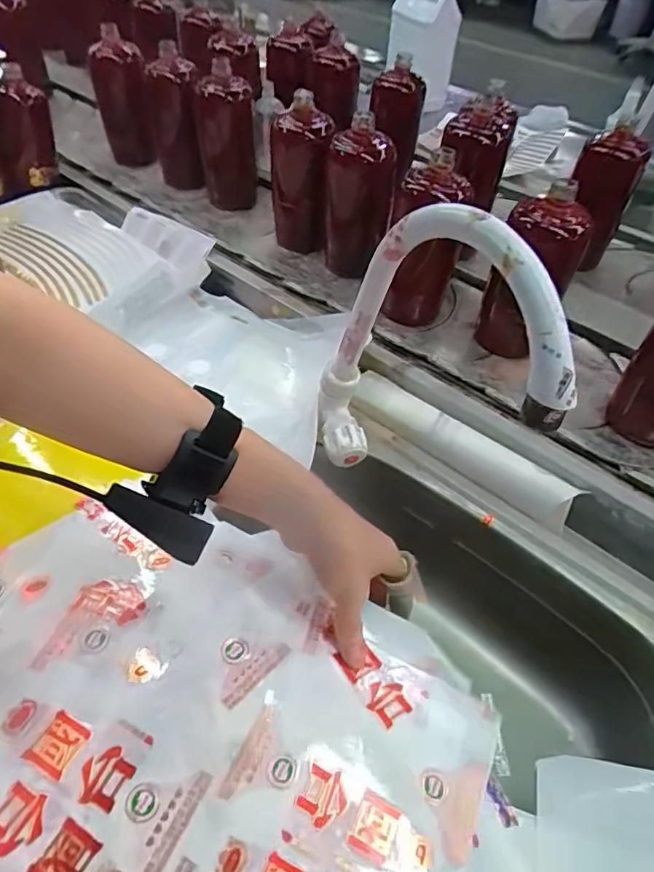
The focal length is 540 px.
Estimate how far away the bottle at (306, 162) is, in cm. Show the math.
Endpoints: (305, 89), (289, 251)
Real span: about 21.7 cm
Apparent span = sqrt((305 - 289)^2 + (251 - 89)^2) = 163 px
Depth = focal length * real span / apparent span = 540 * 21.7 / 163 = 71.9 cm
